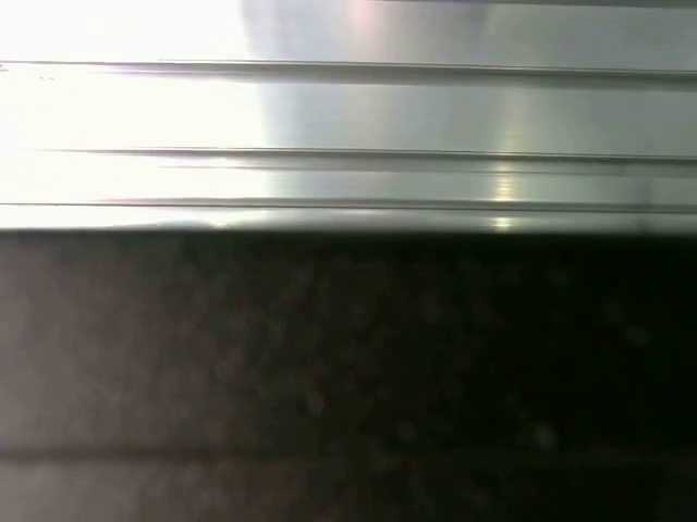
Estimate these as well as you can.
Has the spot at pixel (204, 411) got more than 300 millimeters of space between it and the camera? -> no
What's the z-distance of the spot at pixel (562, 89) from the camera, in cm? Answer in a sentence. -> From where the picture was taken, the spot at pixel (562, 89) is about 19.6 centimeters away.
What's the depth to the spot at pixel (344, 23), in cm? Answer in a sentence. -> The z-distance from the camera to the spot at pixel (344, 23) is 19.3 centimeters.
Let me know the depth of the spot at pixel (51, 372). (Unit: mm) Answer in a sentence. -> The spot at pixel (51, 372) appears at a camera distance of 162 millimeters.
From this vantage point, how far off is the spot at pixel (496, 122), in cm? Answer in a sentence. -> The distance from the camera to the spot at pixel (496, 122) is 19.5 centimeters.
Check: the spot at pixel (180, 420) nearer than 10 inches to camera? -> yes
